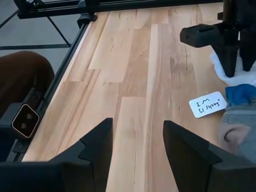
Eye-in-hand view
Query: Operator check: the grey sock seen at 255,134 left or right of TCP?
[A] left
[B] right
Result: B
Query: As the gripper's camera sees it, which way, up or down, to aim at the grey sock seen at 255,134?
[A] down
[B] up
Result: A
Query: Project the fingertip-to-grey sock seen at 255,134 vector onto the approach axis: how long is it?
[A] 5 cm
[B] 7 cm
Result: B
